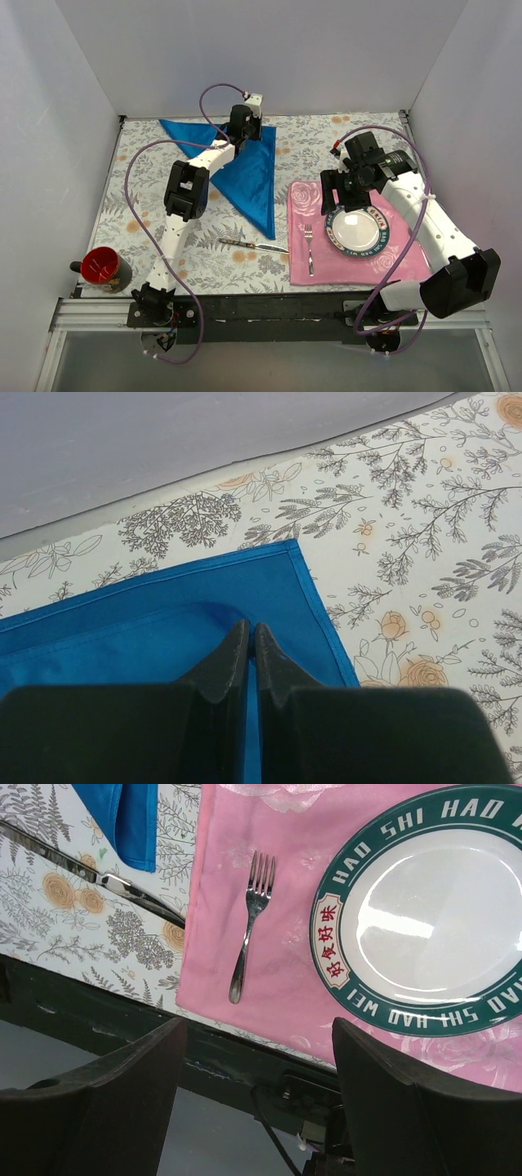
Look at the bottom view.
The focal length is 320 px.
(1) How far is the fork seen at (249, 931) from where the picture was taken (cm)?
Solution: 30.9
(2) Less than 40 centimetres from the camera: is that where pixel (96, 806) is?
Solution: yep
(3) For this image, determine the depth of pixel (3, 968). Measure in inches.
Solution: 17.3
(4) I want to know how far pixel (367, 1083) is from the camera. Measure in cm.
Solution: 10.0
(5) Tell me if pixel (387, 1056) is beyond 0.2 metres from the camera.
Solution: nope
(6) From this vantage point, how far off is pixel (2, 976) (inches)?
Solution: 17.5
